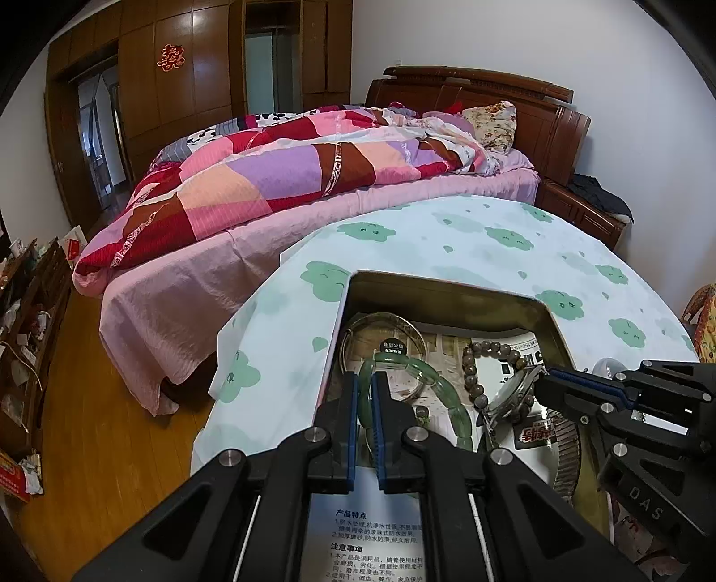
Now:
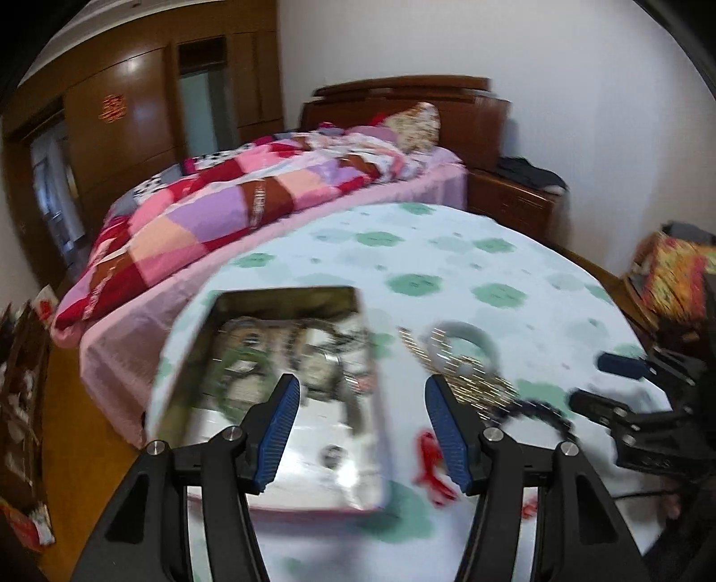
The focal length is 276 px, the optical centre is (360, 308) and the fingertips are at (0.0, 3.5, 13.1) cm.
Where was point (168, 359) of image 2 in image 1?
[252, 340]
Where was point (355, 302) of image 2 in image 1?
[539, 321]
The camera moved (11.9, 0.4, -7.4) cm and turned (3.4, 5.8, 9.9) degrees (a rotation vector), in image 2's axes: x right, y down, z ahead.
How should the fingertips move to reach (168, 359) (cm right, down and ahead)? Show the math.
Same point in image 1: (252, 340)
Lens distortion: too large to triangulate
Depth ≈ 24.1 cm
Right of the camera ≈ -20.7 cm
Down from the camera ≈ 5.5 cm
Offset = (right, down, depth) − fingertips = (-20.7, 5.5, 24.1) − (0.0, 3.5, 13.1) = (-20.7, 2.0, 11.0) cm
Between the fingers? no
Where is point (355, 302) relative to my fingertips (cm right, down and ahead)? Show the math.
Same point in image 1: (539, 321)
Lens distortion: too large to triangulate
Depth ≈ 27.3 cm
Right of the camera = (x − centre x) × depth ÷ focal length = (355 − 360) × 27.3 ÷ 276 = -0.5 cm
Down from the camera = (y − centre y) × depth ÷ focal length = (302 − 308) × 27.3 ÷ 276 = -0.6 cm
Offset = (right, down, depth) − fingertips = (-0.5, -0.6, 27.3) − (0.0, 3.5, 13.1) = (-0.5, -4.1, 14.2) cm
Between the fingers? no
